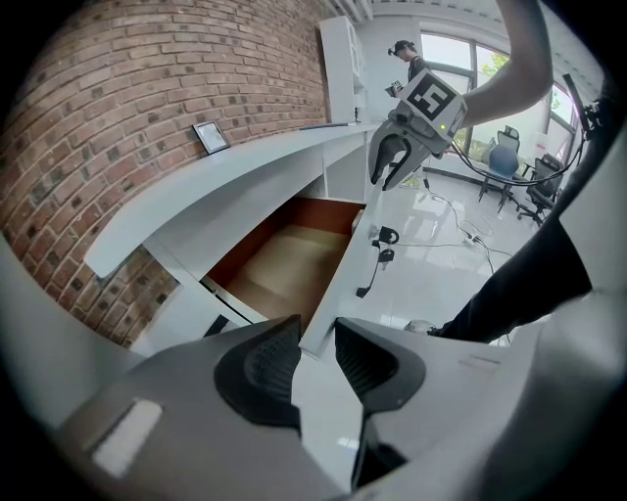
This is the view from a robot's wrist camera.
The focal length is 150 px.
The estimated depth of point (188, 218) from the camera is 10.2 cm.
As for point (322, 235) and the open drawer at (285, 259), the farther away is point (322, 235).
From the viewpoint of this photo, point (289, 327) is 8.4 cm away.
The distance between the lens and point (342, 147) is 37.8 cm.
